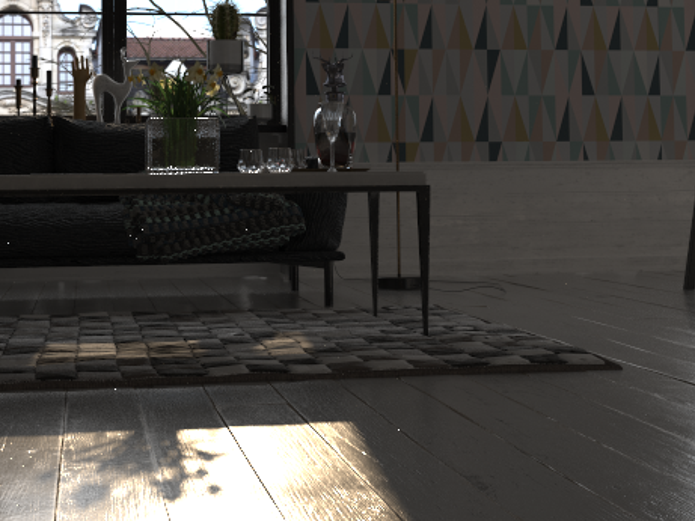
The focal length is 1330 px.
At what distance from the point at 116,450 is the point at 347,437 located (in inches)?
16.6

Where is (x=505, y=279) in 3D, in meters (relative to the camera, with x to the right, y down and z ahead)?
(0.78, 0.09, 6.66)

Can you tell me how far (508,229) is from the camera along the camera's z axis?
7107 mm

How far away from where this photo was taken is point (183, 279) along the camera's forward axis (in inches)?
274

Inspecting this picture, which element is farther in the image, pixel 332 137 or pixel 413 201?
pixel 413 201

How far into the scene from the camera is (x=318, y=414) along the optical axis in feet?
9.02

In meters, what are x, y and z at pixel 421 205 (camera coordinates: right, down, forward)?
(0.22, -0.16, 3.97)

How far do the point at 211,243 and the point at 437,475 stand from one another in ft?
9.73

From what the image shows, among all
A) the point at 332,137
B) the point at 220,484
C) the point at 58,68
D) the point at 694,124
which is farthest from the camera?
the point at 58,68

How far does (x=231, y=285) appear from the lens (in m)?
6.47

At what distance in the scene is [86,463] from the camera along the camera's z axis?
229 centimetres

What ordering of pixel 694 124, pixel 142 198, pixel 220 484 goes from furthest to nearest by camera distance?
1. pixel 694 124
2. pixel 142 198
3. pixel 220 484

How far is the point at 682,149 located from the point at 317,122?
11.2 feet

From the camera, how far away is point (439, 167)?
701 centimetres

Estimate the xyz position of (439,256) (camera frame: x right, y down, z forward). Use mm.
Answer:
(481, -24, 7043)

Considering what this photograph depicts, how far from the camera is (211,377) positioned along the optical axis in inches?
126

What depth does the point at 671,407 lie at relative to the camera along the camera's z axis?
280 cm

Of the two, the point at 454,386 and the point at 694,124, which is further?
the point at 694,124

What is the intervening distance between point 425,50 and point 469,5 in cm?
34

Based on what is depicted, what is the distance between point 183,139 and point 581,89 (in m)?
3.58

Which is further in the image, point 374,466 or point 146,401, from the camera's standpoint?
point 146,401

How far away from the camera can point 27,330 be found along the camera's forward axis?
4281mm

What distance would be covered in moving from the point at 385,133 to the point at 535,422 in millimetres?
4425
